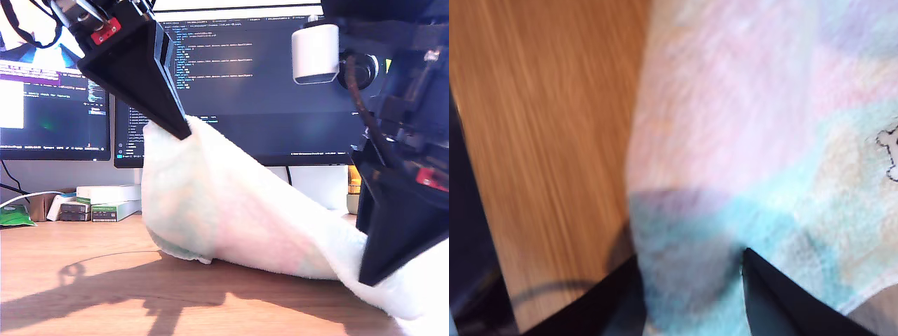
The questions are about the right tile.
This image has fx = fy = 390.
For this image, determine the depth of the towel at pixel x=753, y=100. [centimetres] 14.6 centimetres
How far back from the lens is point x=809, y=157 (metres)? 0.153 metres
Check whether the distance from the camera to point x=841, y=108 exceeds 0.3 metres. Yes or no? No
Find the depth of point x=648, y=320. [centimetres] 11.8 centimetres
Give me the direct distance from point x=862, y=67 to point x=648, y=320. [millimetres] 131 millimetres
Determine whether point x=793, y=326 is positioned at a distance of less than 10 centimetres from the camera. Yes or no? Yes
